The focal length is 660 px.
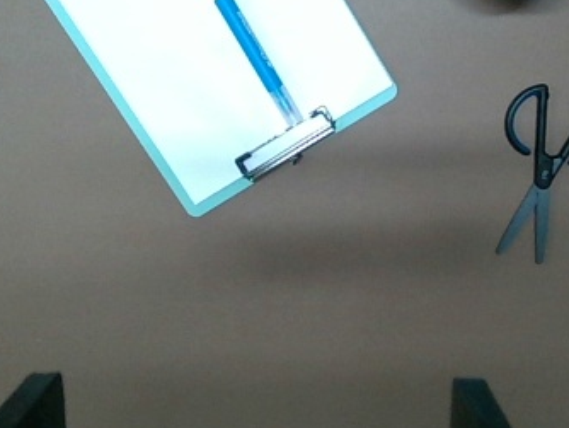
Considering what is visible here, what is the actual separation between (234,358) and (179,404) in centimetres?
7.5

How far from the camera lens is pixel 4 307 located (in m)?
0.655

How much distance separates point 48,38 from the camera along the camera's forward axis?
0.580m

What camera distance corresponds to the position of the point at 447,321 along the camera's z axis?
2.079 ft

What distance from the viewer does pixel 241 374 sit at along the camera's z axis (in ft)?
2.169

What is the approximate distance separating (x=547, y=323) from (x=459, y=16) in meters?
0.301

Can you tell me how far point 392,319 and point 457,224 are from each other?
11.1 centimetres

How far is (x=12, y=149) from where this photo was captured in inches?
24.05

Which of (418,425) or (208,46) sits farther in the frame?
(418,425)

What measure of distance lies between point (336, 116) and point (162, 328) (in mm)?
264

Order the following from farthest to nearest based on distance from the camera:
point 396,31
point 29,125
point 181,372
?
point 181,372, point 29,125, point 396,31

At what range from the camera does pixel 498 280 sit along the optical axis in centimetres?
61.9

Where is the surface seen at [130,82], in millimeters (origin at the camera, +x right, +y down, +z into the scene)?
(-138, -118, 586)

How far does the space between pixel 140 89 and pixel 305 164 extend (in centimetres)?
16.3

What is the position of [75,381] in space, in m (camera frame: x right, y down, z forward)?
(-0.205, 0.163, 0.673)

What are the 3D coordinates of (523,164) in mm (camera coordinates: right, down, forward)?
(217, -45, 587)

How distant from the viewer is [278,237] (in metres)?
0.620

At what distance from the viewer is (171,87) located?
584 millimetres

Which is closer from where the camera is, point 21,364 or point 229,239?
point 229,239

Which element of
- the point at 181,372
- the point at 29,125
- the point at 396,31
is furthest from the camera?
the point at 181,372

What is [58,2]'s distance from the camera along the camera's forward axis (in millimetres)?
570

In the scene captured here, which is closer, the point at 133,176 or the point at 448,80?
the point at 448,80

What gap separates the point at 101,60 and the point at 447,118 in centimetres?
31.3
